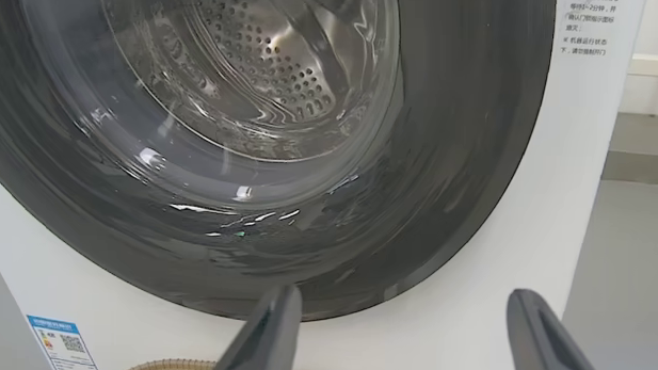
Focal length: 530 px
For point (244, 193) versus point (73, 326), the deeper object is point (73, 326).
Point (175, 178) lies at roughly 0.465 meters from the camera.
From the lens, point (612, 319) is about 0.719 meters away.
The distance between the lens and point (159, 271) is 0.463 meters.
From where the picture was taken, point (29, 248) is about 0.550 meters away.
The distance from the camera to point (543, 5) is 0.274 meters.
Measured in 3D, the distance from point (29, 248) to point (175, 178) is 0.200 meters.
